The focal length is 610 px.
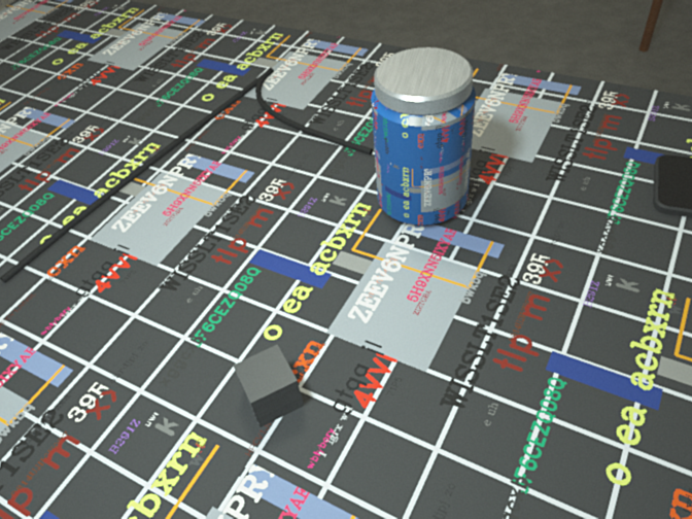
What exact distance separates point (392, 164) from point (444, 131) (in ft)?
0.16

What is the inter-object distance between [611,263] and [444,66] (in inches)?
7.55

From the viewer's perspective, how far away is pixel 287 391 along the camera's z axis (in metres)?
0.38

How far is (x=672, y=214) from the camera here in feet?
1.60

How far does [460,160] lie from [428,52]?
0.274 feet

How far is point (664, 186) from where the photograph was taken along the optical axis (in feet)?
1.65

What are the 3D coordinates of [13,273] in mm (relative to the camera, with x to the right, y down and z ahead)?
(-278, 12, 505)

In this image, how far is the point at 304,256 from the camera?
49.4 cm

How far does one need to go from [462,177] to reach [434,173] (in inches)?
1.28

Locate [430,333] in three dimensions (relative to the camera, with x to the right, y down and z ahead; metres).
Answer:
(0.060, 0.052, 0.434)

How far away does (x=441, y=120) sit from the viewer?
42.8 cm

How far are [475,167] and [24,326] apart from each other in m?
0.40

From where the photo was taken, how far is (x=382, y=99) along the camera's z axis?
0.43m

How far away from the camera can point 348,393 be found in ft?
1.33

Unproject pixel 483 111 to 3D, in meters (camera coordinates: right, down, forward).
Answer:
(0.136, -0.146, 0.607)

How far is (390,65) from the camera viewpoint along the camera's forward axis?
0.45 meters

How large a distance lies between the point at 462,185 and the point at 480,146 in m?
0.10

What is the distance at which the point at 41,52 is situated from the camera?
782 millimetres
